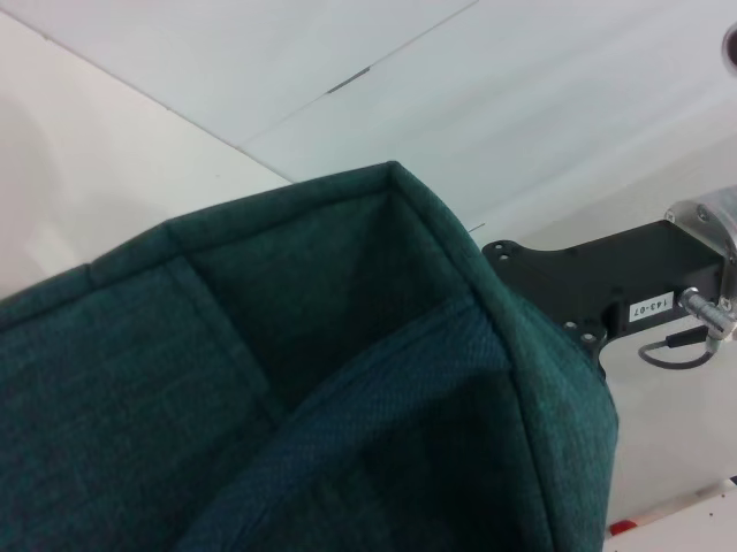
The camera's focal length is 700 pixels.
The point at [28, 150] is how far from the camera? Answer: 37.4 cm
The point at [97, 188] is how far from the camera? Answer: 42.0 cm
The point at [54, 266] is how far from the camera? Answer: 34.9 cm
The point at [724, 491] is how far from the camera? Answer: 150.7 cm
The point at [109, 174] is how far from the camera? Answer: 44.2 cm
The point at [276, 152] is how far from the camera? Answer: 67.7 cm
